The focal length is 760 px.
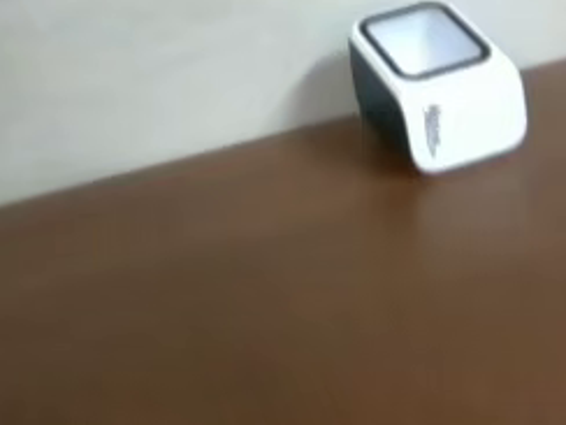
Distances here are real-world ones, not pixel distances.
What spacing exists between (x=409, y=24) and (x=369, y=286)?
0.770ft

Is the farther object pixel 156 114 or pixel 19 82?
pixel 156 114

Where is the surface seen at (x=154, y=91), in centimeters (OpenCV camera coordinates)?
(-10.7, -9.9, 61.2)

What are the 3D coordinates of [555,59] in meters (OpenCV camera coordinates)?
(0.240, -0.136, 0.692)

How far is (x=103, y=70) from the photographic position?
23.41 inches

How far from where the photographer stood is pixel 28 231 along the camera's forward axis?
0.570 m

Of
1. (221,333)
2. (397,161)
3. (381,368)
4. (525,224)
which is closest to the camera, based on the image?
(381,368)

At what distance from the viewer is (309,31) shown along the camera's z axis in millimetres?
623

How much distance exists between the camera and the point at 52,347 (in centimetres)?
43.7

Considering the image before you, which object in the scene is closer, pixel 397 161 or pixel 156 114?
pixel 397 161

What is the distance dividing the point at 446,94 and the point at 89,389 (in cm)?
30.3

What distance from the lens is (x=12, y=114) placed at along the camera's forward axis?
1.940ft

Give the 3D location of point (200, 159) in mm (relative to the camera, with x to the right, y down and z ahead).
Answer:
(-71, -45, 635)

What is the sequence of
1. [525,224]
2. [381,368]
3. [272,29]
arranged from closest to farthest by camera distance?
1. [381,368]
2. [525,224]
3. [272,29]

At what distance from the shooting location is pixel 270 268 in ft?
1.560

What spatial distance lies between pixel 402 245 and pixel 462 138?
0.349 feet

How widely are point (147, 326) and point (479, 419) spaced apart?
0.637 ft

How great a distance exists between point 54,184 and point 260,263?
0.237 meters

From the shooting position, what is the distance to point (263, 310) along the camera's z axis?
0.440 meters

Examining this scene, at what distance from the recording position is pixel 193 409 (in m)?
0.376

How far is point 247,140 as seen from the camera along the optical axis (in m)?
0.651

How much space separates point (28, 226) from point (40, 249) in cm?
4.5

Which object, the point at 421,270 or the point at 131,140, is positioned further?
the point at 131,140
